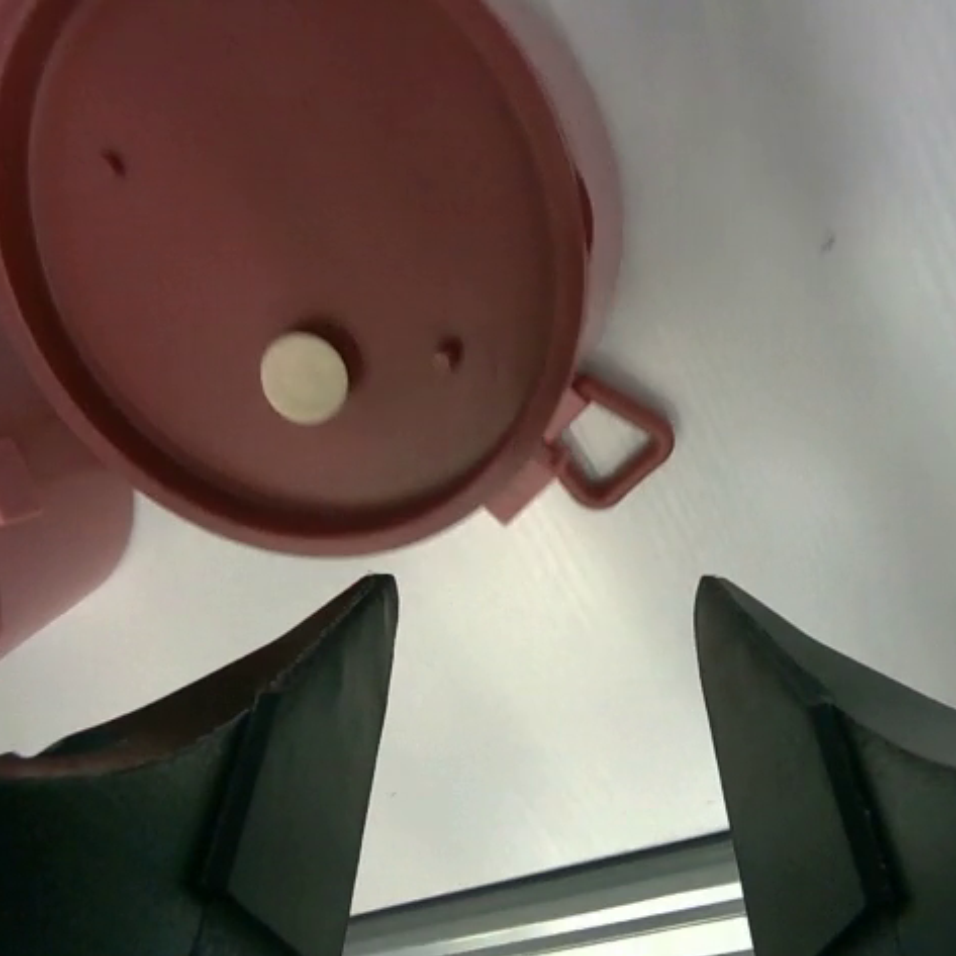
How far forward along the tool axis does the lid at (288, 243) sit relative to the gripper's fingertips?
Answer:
78 millimeters
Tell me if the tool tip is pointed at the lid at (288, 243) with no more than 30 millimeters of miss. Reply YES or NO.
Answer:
NO
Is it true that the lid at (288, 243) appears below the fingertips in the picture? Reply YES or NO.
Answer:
NO
